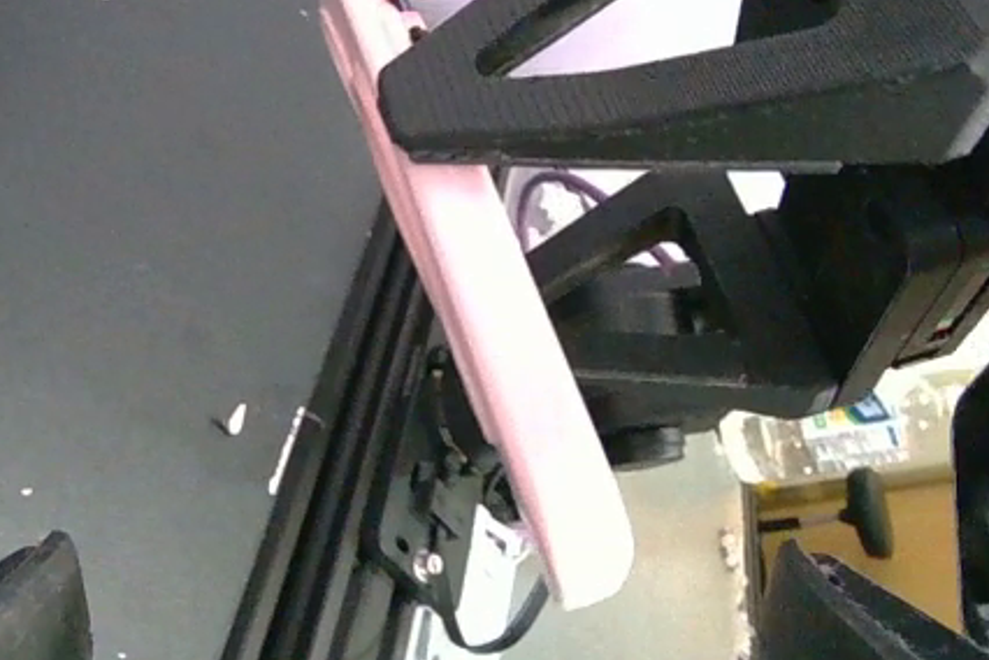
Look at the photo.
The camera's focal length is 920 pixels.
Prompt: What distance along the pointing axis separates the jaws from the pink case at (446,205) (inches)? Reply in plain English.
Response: The fingertips would draw level with the pink case at (446,205) after a forward move of 2.2 inches.

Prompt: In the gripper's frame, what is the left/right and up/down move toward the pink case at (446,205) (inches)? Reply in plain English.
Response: The alignment correction needed for the pink case at (446,205) in the gripper frame is 0.1 inches to the right and 0.9 inches up.

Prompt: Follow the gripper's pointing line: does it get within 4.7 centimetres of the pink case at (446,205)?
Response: yep

